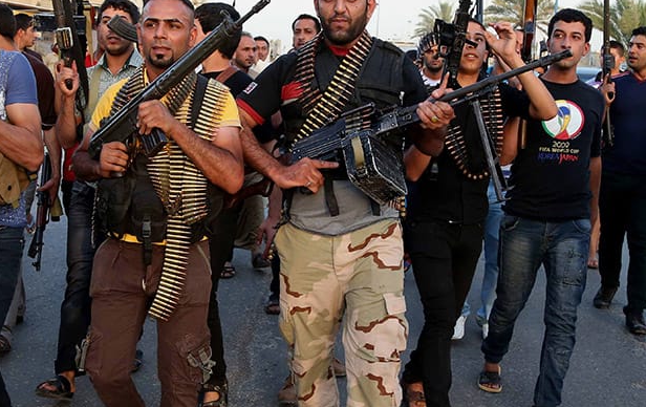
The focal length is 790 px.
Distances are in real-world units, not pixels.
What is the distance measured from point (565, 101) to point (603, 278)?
9.34 ft

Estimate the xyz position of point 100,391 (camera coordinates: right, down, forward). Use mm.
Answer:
(-940, 801, 3423)

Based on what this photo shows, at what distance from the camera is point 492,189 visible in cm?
598

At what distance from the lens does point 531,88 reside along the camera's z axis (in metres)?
3.87

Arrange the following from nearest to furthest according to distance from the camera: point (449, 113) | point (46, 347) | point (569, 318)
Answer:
1. point (449, 113)
2. point (569, 318)
3. point (46, 347)

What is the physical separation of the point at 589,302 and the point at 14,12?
16.9 feet

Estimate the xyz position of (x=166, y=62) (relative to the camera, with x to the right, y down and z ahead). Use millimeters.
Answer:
(-649, -588, 3407)

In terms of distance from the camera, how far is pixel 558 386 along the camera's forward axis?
4.13 meters

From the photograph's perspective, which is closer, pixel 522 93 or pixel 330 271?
pixel 330 271

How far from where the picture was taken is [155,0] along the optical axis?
3.46 meters

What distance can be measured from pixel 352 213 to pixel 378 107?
478 mm

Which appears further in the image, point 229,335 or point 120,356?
point 229,335

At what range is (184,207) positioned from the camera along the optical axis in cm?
333

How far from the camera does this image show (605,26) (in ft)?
24.3

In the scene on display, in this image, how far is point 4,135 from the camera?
10.9 feet

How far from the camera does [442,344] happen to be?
397 cm

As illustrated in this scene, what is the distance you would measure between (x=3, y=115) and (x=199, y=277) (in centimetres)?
106

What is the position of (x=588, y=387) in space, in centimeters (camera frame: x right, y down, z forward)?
(169, 117, 485)

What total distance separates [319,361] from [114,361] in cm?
87

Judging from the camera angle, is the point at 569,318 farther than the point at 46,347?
No

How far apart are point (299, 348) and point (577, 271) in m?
1.62

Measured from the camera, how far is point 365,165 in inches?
128

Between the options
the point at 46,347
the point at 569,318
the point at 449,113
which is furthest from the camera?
the point at 46,347
